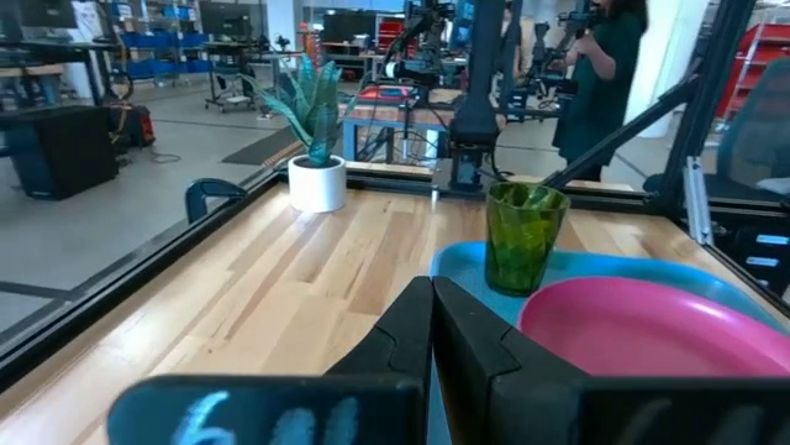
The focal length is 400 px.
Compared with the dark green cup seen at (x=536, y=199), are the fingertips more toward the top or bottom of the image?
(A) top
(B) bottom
B
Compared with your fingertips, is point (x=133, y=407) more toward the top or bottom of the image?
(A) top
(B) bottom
B
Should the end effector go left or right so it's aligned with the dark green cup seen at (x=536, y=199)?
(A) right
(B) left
A
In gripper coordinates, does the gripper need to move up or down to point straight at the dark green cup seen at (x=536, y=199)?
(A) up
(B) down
B
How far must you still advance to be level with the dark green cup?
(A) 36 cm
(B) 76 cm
A
